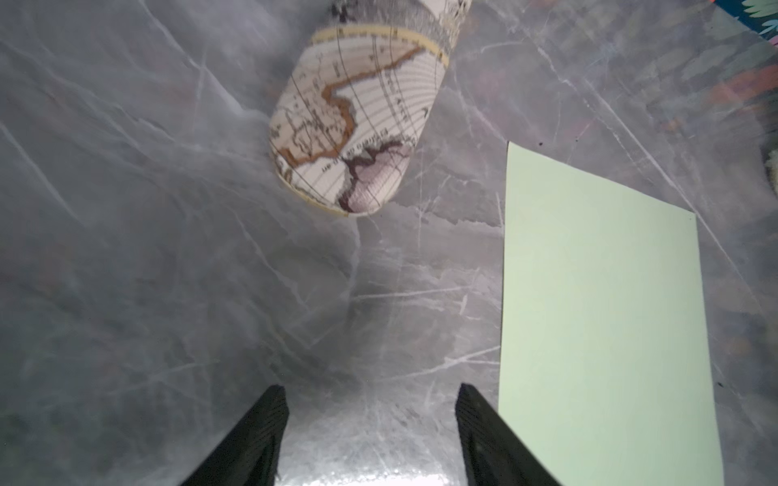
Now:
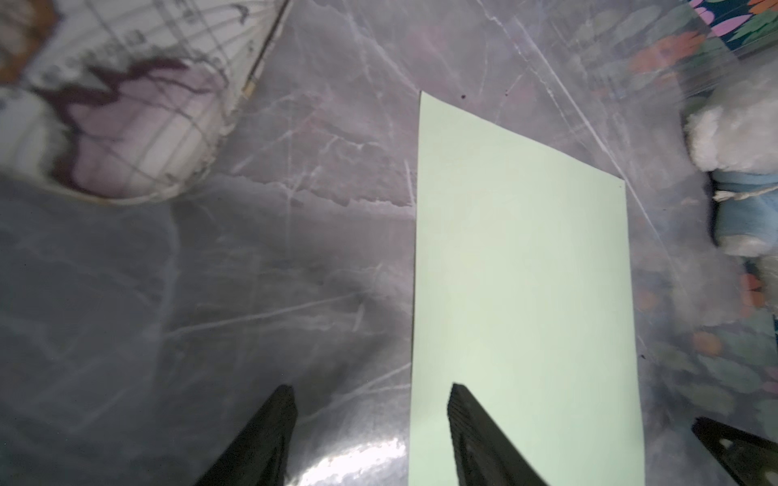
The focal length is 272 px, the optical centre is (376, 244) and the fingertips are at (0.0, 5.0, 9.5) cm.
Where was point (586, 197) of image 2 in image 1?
[656, 229]
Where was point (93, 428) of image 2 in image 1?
[316, 348]
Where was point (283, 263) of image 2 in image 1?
[416, 260]
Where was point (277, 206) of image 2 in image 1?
[413, 222]
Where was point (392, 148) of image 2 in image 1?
[487, 184]
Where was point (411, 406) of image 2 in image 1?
[499, 379]
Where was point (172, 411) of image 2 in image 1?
[354, 347]
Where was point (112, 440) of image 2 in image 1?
[324, 357]
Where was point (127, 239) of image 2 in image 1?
[335, 237]
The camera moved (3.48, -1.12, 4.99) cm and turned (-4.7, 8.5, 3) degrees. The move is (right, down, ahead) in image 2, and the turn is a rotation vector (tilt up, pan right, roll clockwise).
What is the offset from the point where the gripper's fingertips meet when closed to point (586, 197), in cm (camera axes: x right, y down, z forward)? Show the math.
In image 1: (656, 229)
Lens distortion: small
Without the rotation = (656, 229) rotated by (4.7, -8.5, -3) degrees = (584, 198)
Parallax in x = 584 − 586 = -2 px, too small to triangulate
Depth ≈ 19.9 cm
Right of the camera ≈ 15.4 cm
Down from the camera ≈ -3.2 cm
Offset = (right, down, depth) − fingertips = (15.4, -3.2, 19.9) − (0.0, 5.0, 9.5) = (15.4, -8.2, 10.4) cm
Between the fingers? no
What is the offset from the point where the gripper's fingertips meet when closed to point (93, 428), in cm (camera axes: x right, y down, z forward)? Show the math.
In image 1: (316, 348)
Lens distortion: small
Without the rotation = (316, 348) rotated by (4.7, -8.5, -3) degrees = (279, 331)
Parallax in x = 279 − 93 = 186 px
Pixels from centre = 279 − 376 = -97 px
Depth = (focal length × move right − pixels from centre × move ahead) / parallax = (272 × 3.48 − (-97) × 4.99) / 186 = (946.56 − (-484.03)) / 186 = 1430.59 / 186 = 7.7 cm
Right of the camera ≈ -8.1 cm
Down from the camera ≈ 4.9 cm
Offset = (right, down, depth) − fingertips = (-8.1, 4.9, 7.7) − (0.0, 5.0, 9.5) = (-8.1, -0.1, -1.8) cm
Between the fingers? no
